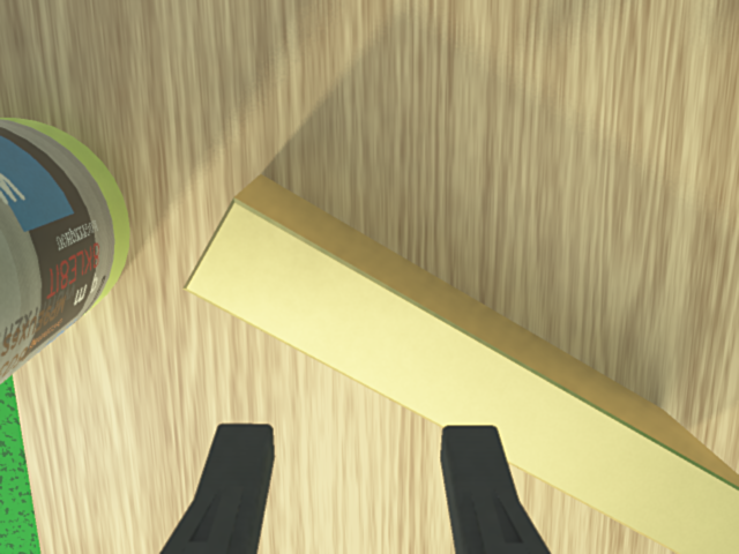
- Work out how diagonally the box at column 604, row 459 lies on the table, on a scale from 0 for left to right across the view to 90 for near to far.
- 31 deg
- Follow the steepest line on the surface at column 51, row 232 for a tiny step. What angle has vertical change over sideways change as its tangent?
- 90 deg
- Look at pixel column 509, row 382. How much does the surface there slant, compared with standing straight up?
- 90 deg
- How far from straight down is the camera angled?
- 14 deg
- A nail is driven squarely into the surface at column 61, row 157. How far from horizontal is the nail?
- 0 deg
